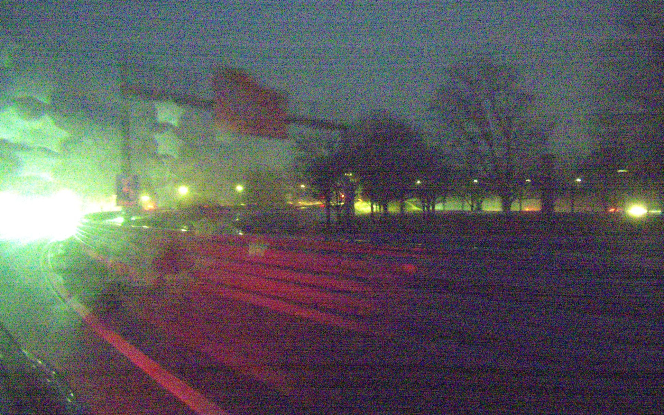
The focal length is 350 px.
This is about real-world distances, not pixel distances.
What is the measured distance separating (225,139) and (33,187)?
1603 inches

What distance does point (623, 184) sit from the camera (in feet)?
61.5

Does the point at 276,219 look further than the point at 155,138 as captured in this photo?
Yes

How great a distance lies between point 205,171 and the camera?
1635 centimetres

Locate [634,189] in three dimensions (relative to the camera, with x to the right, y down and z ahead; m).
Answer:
(16.33, -0.86, 18.31)

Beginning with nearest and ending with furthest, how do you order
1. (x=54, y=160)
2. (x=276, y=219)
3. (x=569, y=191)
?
(x=54, y=160)
(x=569, y=191)
(x=276, y=219)

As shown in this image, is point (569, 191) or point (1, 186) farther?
point (1, 186)

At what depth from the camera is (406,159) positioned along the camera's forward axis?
1064 inches

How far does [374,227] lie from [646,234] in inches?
1149

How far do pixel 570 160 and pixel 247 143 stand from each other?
23423 millimetres

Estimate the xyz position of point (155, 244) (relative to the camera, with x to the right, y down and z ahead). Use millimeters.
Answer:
(-2820, 609, 5694)

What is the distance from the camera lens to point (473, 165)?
3728 centimetres

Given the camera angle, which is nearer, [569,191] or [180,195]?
[180,195]

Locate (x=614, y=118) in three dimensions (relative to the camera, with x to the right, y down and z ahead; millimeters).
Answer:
(15548, -4640, 18645)

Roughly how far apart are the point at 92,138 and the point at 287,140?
852cm

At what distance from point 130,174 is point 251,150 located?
555 cm

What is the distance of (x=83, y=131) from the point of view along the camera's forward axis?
12.5 m

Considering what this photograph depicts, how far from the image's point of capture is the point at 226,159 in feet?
53.6

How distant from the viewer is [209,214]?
63.3m

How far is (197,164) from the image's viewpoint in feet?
52.8

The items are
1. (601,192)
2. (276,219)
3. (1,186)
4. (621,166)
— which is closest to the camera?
(621,166)

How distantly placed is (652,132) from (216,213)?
63.6 metres

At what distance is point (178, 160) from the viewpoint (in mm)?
14094
